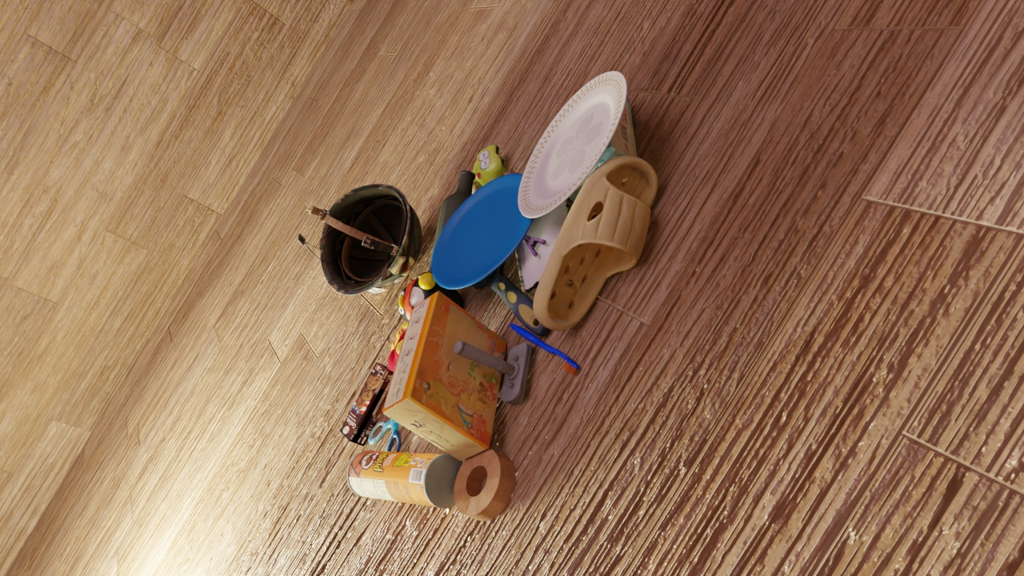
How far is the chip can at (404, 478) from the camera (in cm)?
109.9
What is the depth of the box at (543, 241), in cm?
112.4
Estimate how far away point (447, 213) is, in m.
1.276
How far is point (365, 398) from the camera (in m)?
1.304
